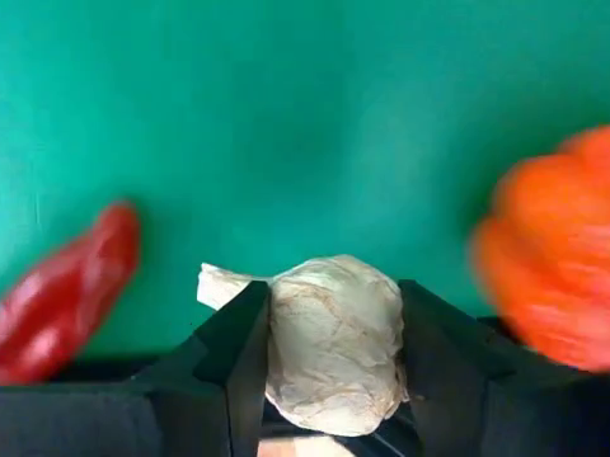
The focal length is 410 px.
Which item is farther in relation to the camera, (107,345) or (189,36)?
(107,345)

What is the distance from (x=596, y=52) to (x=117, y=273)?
0.600 ft

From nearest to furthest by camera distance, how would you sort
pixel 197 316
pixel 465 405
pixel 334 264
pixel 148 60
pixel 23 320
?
pixel 465 405, pixel 334 264, pixel 148 60, pixel 23 320, pixel 197 316

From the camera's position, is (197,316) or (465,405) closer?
(465,405)

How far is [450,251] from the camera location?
0.185 meters

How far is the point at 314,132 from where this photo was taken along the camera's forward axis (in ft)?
0.467

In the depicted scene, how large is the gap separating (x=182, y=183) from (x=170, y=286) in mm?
58

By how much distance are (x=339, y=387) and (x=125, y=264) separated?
0.337ft

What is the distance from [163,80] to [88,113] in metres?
0.028

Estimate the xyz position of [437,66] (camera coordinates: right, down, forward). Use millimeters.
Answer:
(42, -51, 131)

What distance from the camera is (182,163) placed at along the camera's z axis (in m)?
0.146

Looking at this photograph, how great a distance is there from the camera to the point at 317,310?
9.6cm

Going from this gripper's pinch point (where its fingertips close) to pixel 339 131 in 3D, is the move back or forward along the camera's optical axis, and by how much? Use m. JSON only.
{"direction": "forward", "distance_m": 0.033}

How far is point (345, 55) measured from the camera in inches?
4.98

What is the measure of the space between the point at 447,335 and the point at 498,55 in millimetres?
99

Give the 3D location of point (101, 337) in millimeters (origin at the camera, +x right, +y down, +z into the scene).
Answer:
(-104, 55, 205)

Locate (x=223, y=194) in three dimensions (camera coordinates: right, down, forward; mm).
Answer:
(-31, -13, 156)

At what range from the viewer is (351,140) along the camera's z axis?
145mm

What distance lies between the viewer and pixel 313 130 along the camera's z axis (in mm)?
142

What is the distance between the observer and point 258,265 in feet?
0.597

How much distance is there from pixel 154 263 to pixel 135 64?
86mm

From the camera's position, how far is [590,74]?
13.6 cm

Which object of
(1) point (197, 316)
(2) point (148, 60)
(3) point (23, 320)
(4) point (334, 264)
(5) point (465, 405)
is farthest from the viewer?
(1) point (197, 316)

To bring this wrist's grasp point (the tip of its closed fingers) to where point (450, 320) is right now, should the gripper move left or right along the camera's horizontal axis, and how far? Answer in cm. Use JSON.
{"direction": "right", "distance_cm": 2.1}

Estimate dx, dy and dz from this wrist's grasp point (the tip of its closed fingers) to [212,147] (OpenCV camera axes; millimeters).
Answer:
(-40, -48, 34)

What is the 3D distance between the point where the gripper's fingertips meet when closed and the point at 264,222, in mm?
66

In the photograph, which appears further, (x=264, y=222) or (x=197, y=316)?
(x=197, y=316)
